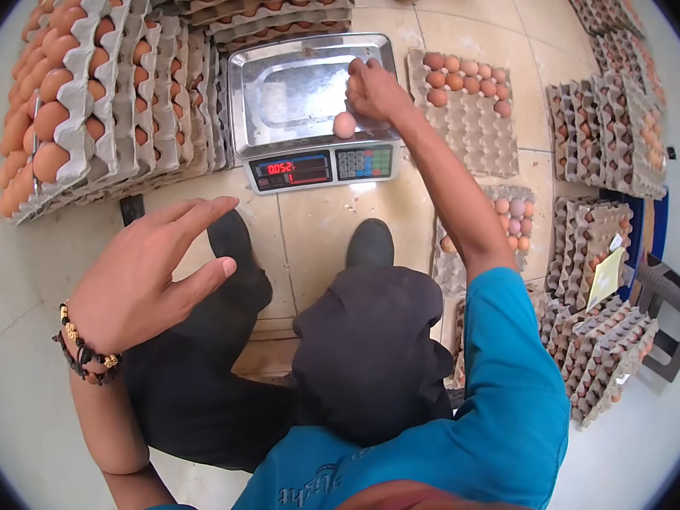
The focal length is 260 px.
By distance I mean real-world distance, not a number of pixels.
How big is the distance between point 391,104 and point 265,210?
37.5 cm

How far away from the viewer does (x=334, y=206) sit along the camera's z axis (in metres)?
0.596

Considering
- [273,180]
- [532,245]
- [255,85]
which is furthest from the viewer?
[532,245]

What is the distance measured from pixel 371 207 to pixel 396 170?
0.105 meters

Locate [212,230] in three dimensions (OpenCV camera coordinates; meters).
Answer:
(-0.296, -0.054, 0.552)

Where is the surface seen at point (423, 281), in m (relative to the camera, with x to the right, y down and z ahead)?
(0.077, 0.025, 0.231)

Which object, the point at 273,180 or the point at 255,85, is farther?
the point at 273,180

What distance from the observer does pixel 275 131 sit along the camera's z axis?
441 mm

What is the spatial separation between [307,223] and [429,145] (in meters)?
0.352

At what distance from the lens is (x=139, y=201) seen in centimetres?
55.3

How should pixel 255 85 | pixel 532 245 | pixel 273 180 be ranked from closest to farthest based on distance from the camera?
pixel 255 85 < pixel 273 180 < pixel 532 245

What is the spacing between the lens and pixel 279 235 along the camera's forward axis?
613 mm

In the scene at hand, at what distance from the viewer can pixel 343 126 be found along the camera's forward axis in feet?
1.390

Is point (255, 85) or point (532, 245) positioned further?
point (532, 245)

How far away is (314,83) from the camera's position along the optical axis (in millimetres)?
418

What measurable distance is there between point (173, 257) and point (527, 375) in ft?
0.929

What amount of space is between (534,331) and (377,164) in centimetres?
43.2

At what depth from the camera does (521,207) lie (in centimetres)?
55.0

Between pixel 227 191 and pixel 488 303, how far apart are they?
0.574 metres

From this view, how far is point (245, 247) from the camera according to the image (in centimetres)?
54.6

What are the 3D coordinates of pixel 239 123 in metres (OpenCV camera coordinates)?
(-0.193, -0.253, 0.431)

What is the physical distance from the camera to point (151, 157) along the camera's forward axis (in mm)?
260

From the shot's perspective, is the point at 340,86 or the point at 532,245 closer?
the point at 340,86
